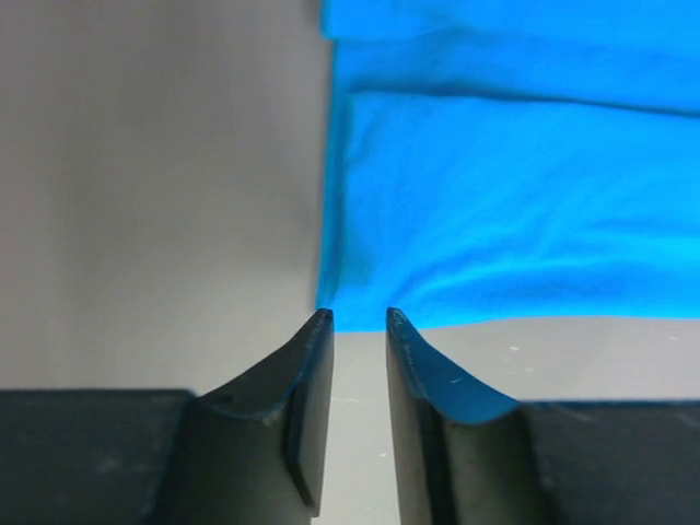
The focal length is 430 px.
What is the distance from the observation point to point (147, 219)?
144 millimetres

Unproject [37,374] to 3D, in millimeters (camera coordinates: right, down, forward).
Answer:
(-127, 44, 168)

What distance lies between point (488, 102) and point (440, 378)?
0.099 metres

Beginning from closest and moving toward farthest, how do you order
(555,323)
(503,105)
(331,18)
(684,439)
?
(684,439) < (331,18) < (503,105) < (555,323)

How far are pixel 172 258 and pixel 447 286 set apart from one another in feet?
0.356

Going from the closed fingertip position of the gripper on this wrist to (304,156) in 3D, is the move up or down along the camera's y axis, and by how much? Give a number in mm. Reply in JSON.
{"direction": "up", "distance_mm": 55}

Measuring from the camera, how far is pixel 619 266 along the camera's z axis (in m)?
0.192

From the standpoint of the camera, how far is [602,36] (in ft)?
0.449

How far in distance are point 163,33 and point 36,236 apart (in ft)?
0.260

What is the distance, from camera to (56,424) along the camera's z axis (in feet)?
0.108

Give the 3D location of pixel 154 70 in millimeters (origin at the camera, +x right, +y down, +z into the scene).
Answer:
(-58, -55, 122)

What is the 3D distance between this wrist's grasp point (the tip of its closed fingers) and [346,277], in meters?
0.023

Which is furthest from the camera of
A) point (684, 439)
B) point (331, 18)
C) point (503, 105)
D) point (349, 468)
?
point (349, 468)

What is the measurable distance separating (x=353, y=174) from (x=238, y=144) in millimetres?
39

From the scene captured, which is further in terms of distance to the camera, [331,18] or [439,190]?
[439,190]

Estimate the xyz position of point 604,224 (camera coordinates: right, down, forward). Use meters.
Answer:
(0.104, -0.016, 0.177)

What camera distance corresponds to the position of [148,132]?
13.0 centimetres

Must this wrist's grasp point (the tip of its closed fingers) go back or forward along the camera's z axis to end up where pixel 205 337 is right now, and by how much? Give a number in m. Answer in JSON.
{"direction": "forward", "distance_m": 0.024}

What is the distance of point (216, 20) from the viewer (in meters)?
0.118

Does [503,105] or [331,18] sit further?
[503,105]

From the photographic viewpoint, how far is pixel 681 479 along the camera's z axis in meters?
0.030

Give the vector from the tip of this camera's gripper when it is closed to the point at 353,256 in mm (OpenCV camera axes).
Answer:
(-2, -22, 14)

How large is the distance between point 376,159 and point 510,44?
5.5cm

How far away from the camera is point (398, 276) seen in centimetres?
17.2

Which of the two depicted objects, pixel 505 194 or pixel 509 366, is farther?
pixel 509 366

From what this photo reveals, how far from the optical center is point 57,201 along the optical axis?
0.444 feet
